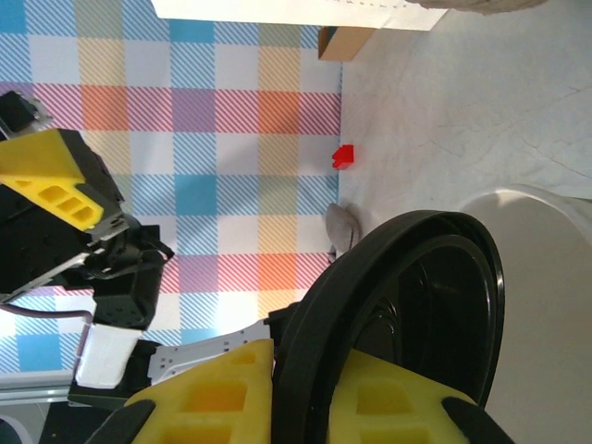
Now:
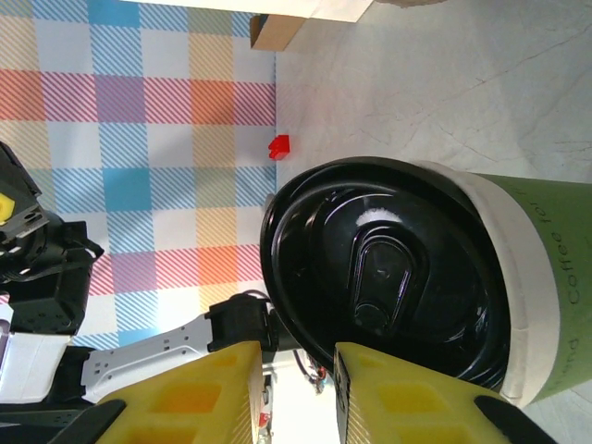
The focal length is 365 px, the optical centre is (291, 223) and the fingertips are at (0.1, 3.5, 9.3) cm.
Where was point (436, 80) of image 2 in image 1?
[519, 90]
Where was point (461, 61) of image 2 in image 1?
[551, 69]
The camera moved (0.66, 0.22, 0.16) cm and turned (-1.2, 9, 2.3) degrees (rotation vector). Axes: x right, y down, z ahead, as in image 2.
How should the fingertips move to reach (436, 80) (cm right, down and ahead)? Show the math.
In image 1: (519, 90)
Lens distortion: small
Without the rotation = (519, 90) rotated by (1.2, -9, -2.3) degrees = (442, 85)
Disparity in x = 442 - 436 = 6 px, too small to triangulate
Estimated depth ~ 26.6 cm
Right of the camera = (x - centre x) * depth / focal length = (436 - 291) * 26.6 / 365 = 10.6 cm
Down from the camera = (y - centre y) * depth / focal length = (80 - 223) * 26.6 / 365 = -10.4 cm
From the fingertips = (right, down, depth) - fingertips = (10.6, -10.4, 26.6) - (0.1, 3.5, 9.3) = (10.5, -13.9, 17.3) cm
Would the fingertips close on that exact spot? no
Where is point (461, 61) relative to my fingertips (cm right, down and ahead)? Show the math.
In image 1: (551, 69)
Lens distortion: small
Without the rotation = (551, 69) rotated by (1.2, -9, -2.3) degrees = (469, 66)
Disparity in x = 469 - 461 = 8 px, too small to triangulate
Estimated depth ~ 24.1 cm
Right of the camera = (x - centre x) * depth / focal length = (461 - 291) * 24.1 / 365 = 11.2 cm
Down from the camera = (y - centre y) * depth / focal length = (61 - 223) * 24.1 / 365 = -10.7 cm
From the fingertips = (right, down, depth) - fingertips = (11.2, -10.7, 24.1) - (0.1, 3.5, 9.3) = (11.1, -14.2, 14.8) cm
Would the fingertips close on that exact spot? no
